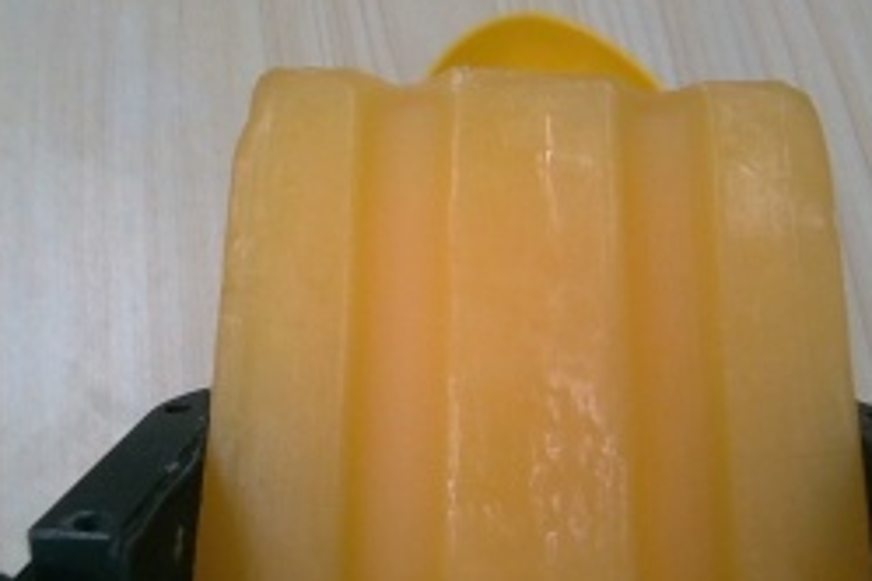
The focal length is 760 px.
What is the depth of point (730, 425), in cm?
7.8
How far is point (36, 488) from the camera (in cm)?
20.1
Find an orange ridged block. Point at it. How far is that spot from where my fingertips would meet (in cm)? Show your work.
Where the fingertips would meet: at (500, 418), depth: about 11.2 cm
Orange ridged block: at (537, 572), depth: about 7.3 cm
Ahead = object depth - fingertip depth = 7.3 - 11.2 = -3.9 cm
Right of the fingertips: about 0.1 cm
Down from the fingertips: about 1.2 cm
Straight-line distance = sqrt(ahead^2 + right^2 + down^2) = sqrt((-3.9)^2 + 0.1^2 + 1.2^2) = 4.1 cm
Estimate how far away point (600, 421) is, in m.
0.077
